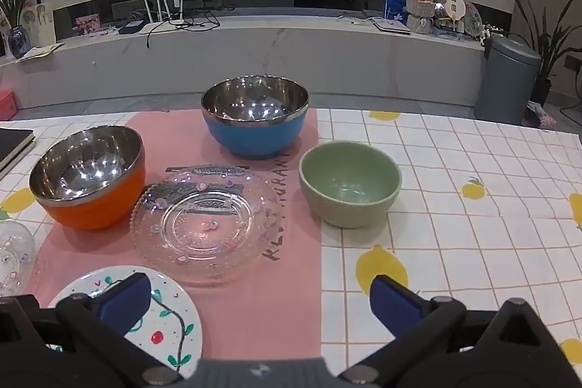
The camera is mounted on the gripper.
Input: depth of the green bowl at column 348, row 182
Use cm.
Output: 35.4
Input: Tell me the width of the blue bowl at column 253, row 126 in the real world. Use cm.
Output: 11.3
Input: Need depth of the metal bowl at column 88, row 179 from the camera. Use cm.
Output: 34.8
